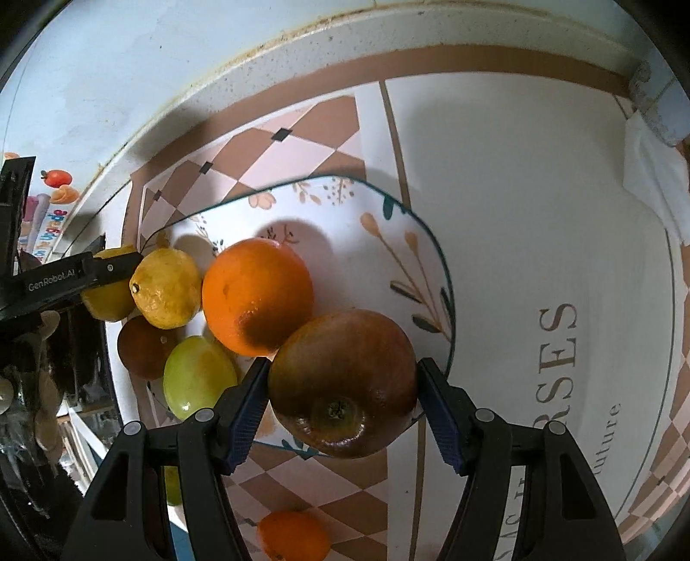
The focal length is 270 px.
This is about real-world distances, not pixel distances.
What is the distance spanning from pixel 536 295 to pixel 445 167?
0.094 m

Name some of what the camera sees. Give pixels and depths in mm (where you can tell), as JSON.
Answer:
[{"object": "lemon", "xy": [168, 289], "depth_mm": 144}, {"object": "small orange", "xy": [293, 535]}, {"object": "green fruit", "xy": [199, 376], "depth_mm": 135}, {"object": "brown fruit", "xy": [142, 345], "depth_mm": 156}, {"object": "dark red-brown apple", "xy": [345, 384], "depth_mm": 80}, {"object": "white napkin", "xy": [656, 173]}]

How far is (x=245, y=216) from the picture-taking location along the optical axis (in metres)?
0.162

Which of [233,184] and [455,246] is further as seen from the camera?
[233,184]

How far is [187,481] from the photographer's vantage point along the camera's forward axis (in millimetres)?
42

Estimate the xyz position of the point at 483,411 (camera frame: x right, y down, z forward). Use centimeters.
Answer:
(4.4, 3.7, 7.0)

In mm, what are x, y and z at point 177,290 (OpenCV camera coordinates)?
(-107, -2, 147)

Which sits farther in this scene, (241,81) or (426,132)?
(241,81)

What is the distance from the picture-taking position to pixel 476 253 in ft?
0.451

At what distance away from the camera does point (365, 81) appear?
0.513 ft

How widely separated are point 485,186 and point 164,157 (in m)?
0.321

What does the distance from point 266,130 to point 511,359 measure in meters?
0.241

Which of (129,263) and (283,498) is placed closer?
(129,263)

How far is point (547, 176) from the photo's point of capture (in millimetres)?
120

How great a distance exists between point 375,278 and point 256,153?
0.463 ft

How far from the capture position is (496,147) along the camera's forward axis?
13.1 centimetres

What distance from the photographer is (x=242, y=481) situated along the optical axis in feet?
0.628

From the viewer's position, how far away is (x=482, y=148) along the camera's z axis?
0.134 m
